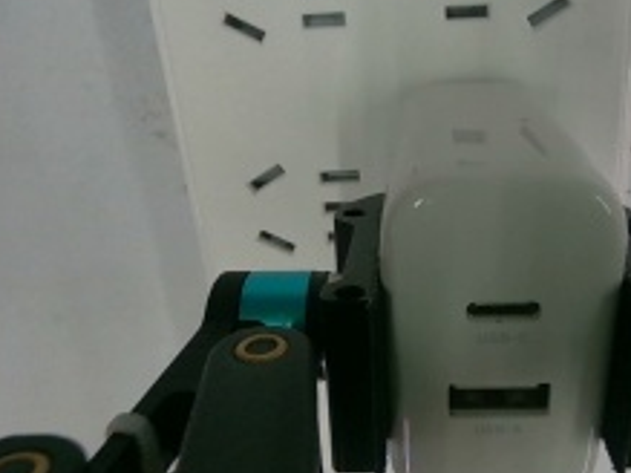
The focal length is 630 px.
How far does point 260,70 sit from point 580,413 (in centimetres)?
7.9

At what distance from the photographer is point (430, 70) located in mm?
110

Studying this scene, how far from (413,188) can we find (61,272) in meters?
0.130

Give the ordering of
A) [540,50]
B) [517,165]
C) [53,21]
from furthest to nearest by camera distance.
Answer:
[53,21] → [540,50] → [517,165]

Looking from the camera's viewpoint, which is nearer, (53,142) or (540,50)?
(540,50)

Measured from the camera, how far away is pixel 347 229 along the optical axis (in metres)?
0.119

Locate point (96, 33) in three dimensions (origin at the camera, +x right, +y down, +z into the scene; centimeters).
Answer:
(-4.8, -4.6, 14.7)

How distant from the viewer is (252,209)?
128mm

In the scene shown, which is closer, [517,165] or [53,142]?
[517,165]

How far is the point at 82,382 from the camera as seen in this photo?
0.191m

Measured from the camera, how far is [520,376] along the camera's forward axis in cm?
7.9

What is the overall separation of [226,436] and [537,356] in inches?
1.59

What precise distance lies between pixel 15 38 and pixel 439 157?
0.386 feet

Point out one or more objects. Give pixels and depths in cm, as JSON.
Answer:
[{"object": "white USB charger", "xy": [497, 307], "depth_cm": 7.5}, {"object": "power strip", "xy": [381, 36], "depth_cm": 10.9}]

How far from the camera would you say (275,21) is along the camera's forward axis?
0.111 m

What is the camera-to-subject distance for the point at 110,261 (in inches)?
6.79

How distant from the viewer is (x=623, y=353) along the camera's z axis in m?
0.076

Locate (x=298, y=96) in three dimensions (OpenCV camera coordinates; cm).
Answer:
(-0.3, -2.6, 11.7)
